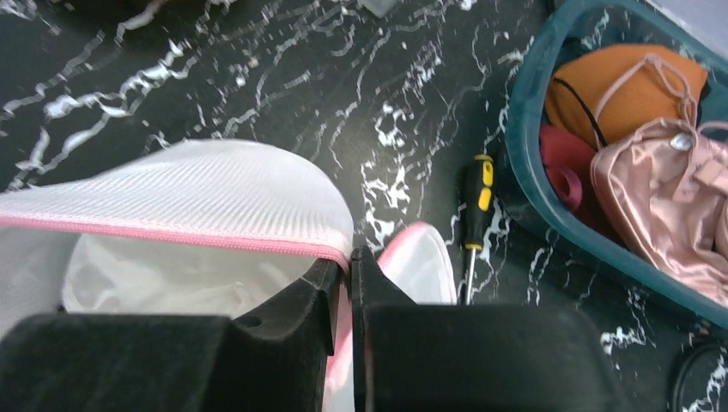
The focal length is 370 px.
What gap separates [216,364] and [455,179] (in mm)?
332

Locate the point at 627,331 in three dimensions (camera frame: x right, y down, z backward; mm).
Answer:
(258, 120, -362)

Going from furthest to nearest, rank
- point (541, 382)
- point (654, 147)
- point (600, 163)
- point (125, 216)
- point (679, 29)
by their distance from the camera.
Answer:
point (679, 29), point (654, 147), point (600, 163), point (125, 216), point (541, 382)

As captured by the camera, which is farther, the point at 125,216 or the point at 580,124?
the point at 580,124

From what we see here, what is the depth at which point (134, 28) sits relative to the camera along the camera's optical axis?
30.1 centimetres

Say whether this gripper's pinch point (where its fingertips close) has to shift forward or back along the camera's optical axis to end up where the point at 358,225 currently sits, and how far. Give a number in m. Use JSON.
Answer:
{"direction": "forward", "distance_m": 0.165}

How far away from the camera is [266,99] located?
0.317m

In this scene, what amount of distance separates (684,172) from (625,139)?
6.0 centimetres

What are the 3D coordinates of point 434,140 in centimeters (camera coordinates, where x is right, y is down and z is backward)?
(6.6, -6.6, -35.2)

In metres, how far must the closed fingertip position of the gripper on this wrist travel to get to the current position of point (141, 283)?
0.118

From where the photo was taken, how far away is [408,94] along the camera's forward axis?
35.6 centimetres

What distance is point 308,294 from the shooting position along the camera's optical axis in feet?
0.301

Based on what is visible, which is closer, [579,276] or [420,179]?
[420,179]

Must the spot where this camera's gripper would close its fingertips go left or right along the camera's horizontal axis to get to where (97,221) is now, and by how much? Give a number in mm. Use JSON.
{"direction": "left", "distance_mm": 73}

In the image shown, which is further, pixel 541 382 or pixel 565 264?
pixel 565 264

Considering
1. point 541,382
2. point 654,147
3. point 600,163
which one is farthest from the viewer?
point 654,147

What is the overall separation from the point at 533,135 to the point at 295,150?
18.8cm

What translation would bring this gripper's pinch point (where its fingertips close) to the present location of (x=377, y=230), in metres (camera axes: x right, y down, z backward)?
(0.019, 0.000, -0.168)

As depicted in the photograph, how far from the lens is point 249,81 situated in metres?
0.317

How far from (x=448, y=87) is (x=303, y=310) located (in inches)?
13.25

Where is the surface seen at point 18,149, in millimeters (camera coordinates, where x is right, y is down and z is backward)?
(-245, -43, -261)

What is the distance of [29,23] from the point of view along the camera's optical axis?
28.1 cm

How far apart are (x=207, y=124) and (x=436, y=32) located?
245 millimetres

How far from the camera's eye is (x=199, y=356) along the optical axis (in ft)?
0.103

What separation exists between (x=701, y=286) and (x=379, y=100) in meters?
0.321

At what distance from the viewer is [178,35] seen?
30.9 cm

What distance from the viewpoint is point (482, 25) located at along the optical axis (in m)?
0.399
